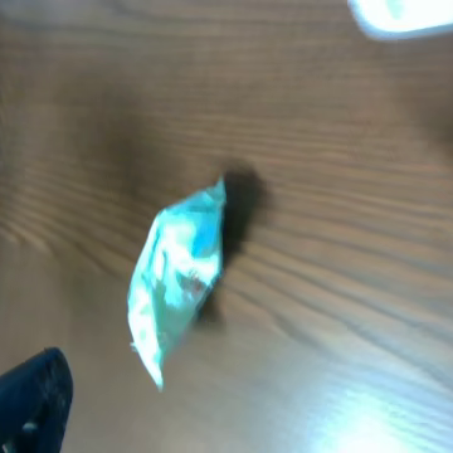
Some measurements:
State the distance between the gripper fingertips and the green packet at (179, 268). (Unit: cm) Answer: 15.1 cm.
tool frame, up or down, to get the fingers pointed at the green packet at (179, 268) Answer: Down.
